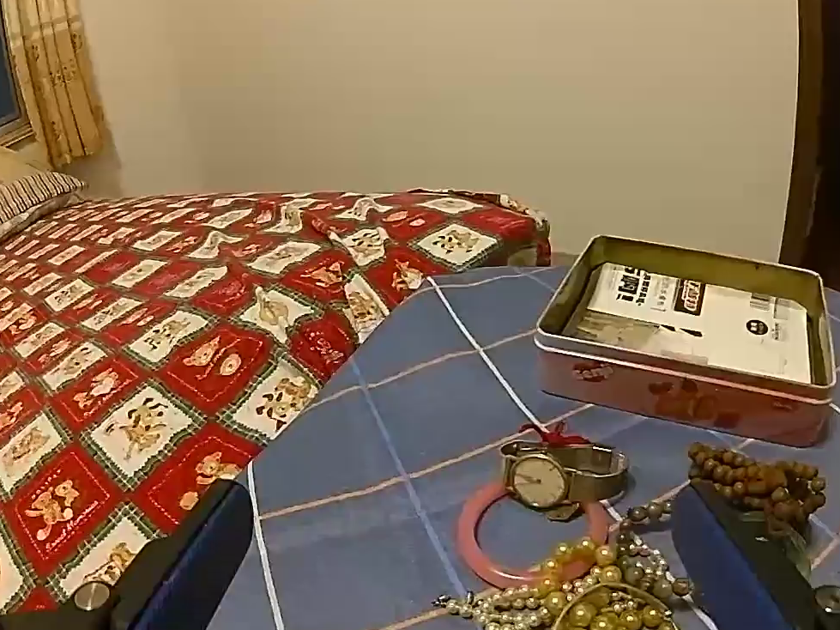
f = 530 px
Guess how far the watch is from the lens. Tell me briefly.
Looks like 0.267 metres.
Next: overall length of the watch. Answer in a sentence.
I'd put the watch at 0.066 metres.
